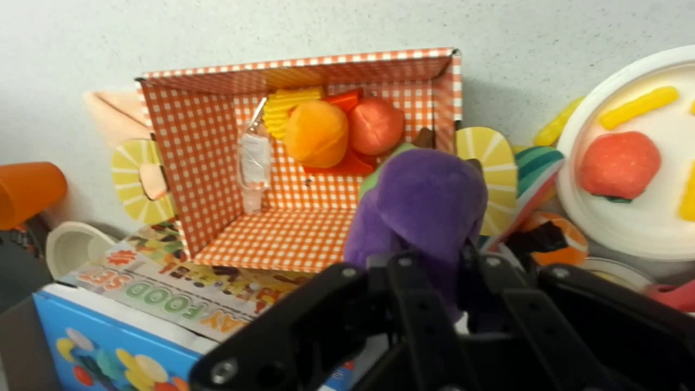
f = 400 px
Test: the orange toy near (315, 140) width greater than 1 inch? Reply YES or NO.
YES
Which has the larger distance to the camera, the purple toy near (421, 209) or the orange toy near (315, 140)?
the orange toy
